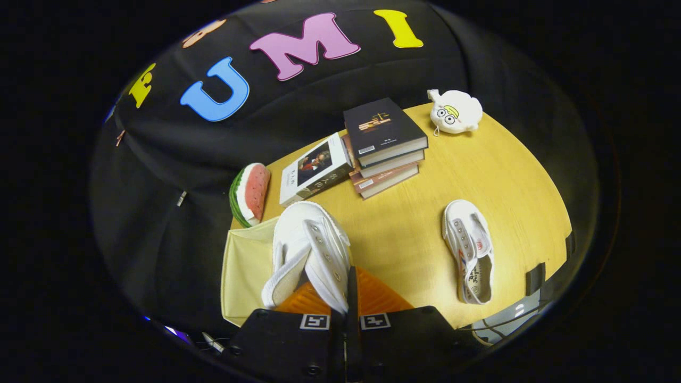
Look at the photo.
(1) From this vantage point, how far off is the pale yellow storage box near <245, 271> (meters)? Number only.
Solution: 0.34
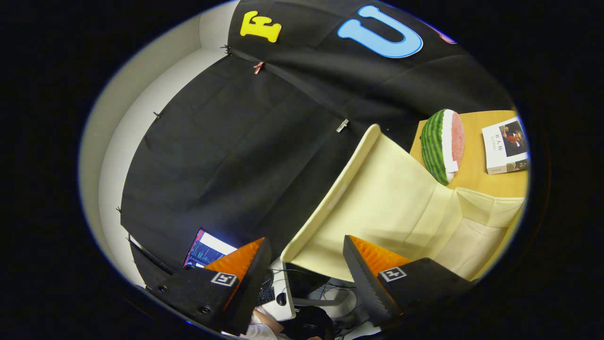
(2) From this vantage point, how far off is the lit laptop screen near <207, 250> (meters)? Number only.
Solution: 0.58
